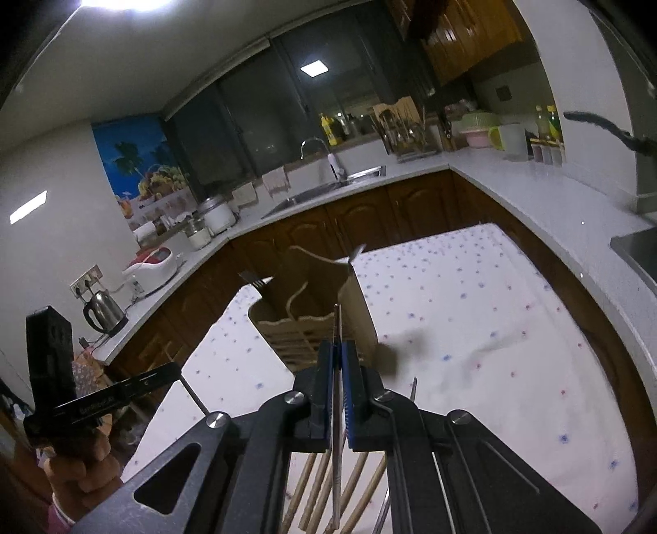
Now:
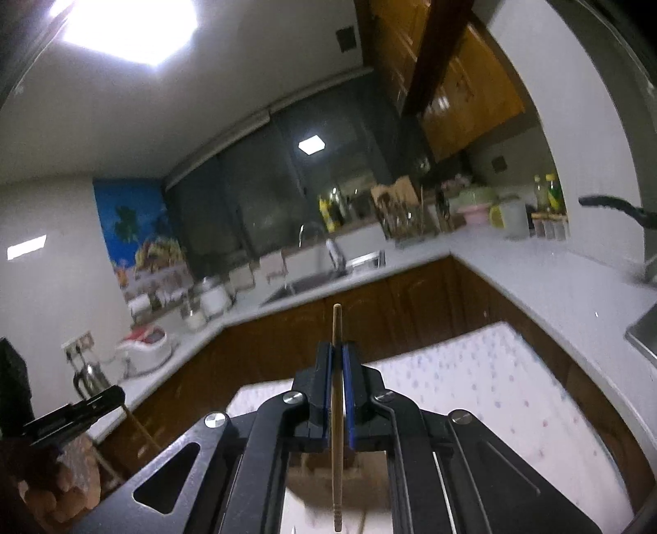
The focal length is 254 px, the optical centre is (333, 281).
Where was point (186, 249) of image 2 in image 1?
[188, 174]
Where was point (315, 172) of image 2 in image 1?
[317, 92]
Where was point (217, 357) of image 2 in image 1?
[222, 270]
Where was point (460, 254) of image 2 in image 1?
[459, 167]
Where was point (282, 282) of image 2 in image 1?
[285, 196]
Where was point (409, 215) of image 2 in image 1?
[410, 131]
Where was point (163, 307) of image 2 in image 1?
[168, 231]
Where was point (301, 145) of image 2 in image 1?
[303, 67]
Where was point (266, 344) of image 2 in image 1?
[269, 255]
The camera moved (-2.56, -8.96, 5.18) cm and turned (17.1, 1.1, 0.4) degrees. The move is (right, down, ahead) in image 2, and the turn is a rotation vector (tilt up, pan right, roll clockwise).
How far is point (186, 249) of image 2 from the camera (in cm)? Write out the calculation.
Same point in image 1: (188, 174)
Lens distortion: too large to triangulate
Estimated depth ≈ 224.0 cm
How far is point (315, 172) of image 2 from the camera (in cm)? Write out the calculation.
Same point in image 1: (317, 92)
Lens distortion: too large to triangulate
Estimated depth ≈ 187.6 cm
